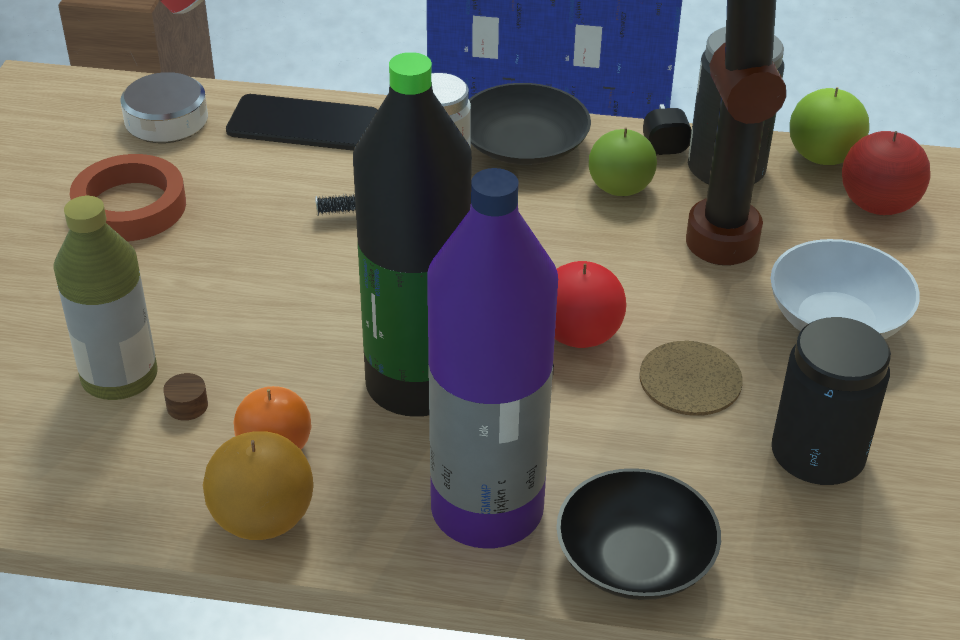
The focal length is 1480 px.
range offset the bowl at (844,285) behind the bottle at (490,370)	0.343 m.
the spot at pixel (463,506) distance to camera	1.089 m.
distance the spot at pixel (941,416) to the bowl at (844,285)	0.164 m.
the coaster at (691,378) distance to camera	1.249 m.
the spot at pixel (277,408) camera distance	1.146 m.
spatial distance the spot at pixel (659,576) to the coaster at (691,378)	0.214 m.
